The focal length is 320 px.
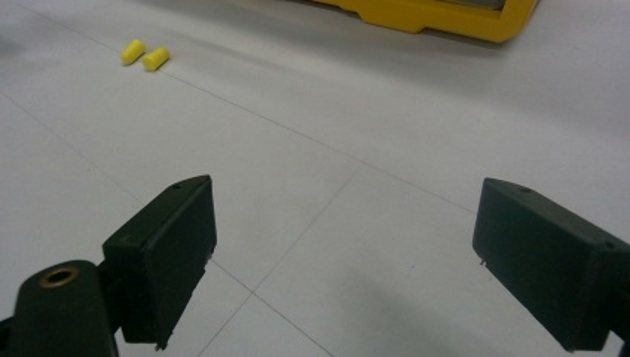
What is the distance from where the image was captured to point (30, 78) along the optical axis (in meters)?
0.283

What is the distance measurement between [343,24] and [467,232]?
0.748 feet

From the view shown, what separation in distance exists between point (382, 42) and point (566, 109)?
0.471 ft

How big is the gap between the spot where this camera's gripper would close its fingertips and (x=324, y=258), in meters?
0.052

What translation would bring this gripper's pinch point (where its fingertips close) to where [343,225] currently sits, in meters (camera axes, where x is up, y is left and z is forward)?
(-0.017, -0.006, 0.051)

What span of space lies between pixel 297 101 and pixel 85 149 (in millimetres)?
148

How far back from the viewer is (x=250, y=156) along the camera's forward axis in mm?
200

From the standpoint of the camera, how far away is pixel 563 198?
163 mm

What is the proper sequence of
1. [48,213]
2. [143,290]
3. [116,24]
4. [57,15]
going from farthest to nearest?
[57,15] → [116,24] → [48,213] → [143,290]

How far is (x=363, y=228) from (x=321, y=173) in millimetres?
43

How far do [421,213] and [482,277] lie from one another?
0.130 ft

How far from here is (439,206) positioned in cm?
16.6

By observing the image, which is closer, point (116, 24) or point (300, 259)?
point (300, 259)

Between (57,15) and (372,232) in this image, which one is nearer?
(372,232)

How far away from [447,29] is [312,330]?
0.245 meters

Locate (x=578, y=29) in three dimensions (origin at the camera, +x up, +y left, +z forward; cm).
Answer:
(12.2, -21.6, 26.2)

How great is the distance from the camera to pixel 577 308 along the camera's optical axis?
2.53 inches

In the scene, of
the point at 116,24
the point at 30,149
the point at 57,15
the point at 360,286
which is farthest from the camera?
the point at 57,15

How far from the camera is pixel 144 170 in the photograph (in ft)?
0.655

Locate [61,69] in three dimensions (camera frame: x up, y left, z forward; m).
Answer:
(0.098, 0.228, 0.289)

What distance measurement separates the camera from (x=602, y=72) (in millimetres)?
225

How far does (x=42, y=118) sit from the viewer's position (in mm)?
244

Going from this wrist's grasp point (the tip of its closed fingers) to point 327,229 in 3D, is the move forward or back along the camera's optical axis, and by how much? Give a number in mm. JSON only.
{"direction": "forward", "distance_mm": 50}

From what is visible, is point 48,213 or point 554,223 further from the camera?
point 48,213

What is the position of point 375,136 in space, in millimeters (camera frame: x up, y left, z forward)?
(26, -38, 203)

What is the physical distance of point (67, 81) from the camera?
0.902 feet

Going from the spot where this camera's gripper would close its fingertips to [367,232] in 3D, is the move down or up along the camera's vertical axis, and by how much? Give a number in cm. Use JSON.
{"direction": "down", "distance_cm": 2.0}
